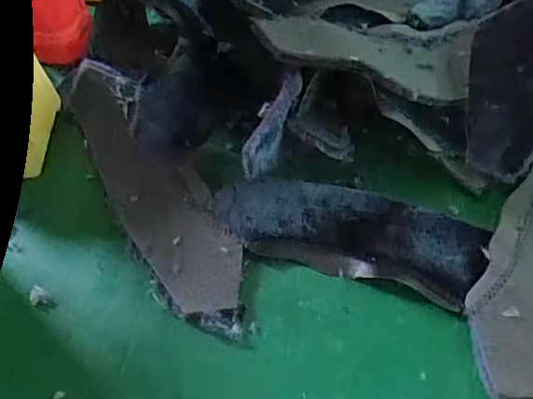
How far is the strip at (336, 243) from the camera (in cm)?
54.2
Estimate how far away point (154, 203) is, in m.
0.53
